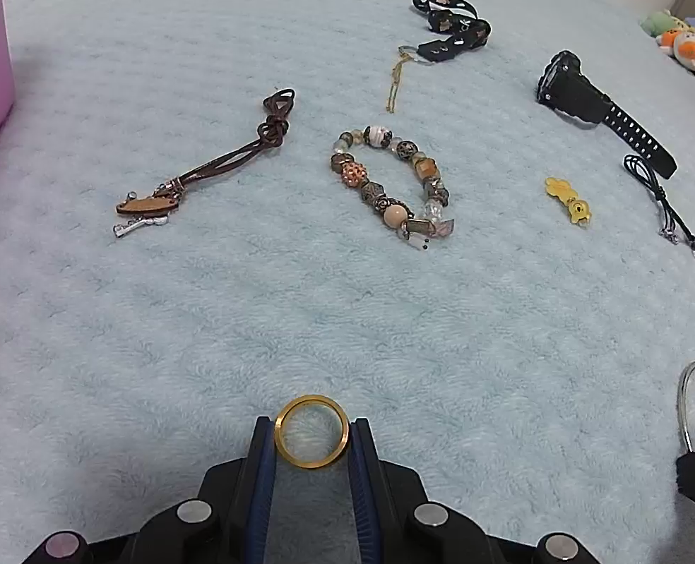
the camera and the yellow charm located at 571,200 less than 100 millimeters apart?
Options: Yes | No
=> No
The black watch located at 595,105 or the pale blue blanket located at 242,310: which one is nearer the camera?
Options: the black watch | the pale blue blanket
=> the pale blue blanket
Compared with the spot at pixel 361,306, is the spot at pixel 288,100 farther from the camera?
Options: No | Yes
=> Yes
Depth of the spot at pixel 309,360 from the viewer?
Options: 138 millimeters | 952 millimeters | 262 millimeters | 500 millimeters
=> 138 millimeters
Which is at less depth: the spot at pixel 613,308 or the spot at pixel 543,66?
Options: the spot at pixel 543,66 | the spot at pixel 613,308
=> the spot at pixel 613,308
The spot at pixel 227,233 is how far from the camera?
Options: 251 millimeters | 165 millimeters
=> 165 millimeters
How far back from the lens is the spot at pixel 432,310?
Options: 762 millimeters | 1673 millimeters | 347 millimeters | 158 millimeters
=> 158 millimeters
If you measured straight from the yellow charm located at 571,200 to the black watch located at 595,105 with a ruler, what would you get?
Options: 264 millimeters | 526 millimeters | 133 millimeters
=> 133 millimeters
